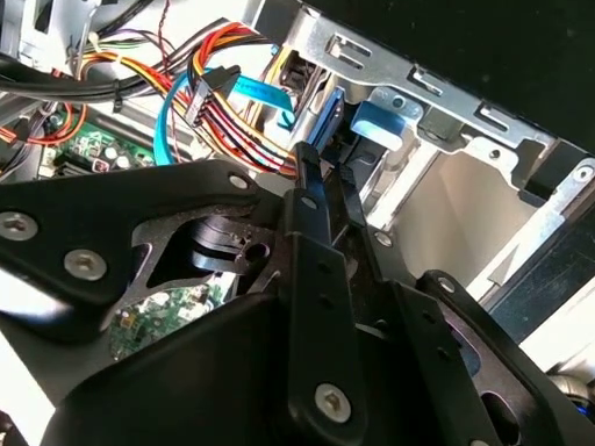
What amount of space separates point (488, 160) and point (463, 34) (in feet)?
0.159

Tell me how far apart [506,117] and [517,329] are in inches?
3.04

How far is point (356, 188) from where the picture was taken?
0.482ft

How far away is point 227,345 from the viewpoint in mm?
75

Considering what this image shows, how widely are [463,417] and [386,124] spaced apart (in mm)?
91

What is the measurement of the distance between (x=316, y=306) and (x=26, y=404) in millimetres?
47

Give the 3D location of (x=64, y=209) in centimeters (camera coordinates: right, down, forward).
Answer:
(-4.1, -0.2, 7.9)

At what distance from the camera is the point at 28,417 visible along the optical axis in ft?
0.212

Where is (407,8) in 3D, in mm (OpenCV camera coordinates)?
(27, -53, 113)

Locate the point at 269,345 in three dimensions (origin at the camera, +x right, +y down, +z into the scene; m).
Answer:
(-0.005, 0.021, 0.078)

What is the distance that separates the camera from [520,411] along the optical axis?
93mm

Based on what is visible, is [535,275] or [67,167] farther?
[67,167]

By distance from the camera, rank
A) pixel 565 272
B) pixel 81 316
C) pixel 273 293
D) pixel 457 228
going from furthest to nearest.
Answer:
pixel 457 228 → pixel 565 272 → pixel 273 293 → pixel 81 316

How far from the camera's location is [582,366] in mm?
409

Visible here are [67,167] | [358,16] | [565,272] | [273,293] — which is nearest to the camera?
[273,293]

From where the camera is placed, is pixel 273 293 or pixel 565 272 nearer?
pixel 273 293

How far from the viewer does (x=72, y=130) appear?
0.298m

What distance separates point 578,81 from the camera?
0.389 ft

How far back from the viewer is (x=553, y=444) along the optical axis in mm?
84

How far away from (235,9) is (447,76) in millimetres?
59

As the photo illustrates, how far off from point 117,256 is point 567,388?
1.463 feet

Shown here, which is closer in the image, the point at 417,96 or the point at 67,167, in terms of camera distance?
the point at 417,96

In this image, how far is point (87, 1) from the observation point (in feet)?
0.745
